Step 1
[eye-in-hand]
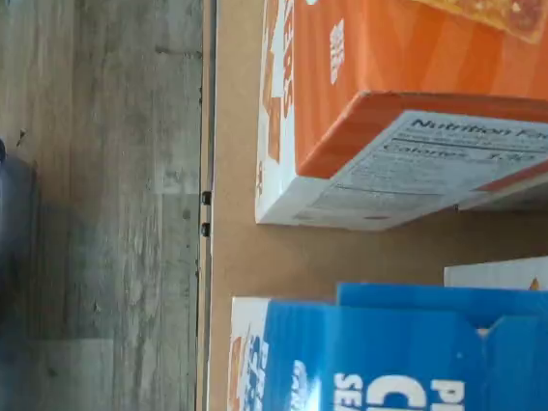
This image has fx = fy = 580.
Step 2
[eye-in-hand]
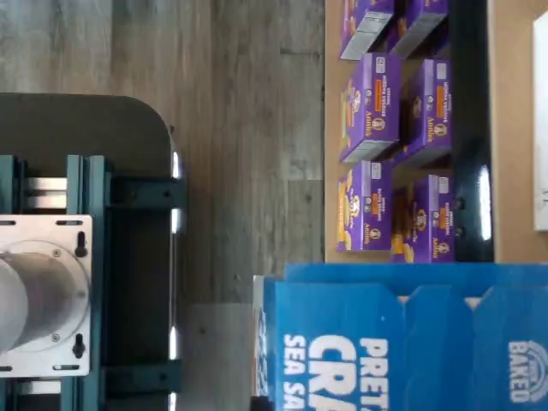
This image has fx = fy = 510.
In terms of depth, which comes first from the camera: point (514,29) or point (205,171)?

point (514,29)

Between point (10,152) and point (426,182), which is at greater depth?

point (426,182)

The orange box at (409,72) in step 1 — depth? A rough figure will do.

5 in

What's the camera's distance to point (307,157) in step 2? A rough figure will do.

42 in

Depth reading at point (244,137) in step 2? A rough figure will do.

41 in

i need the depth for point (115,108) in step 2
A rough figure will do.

27 in

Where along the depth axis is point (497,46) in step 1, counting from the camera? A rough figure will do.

5 in

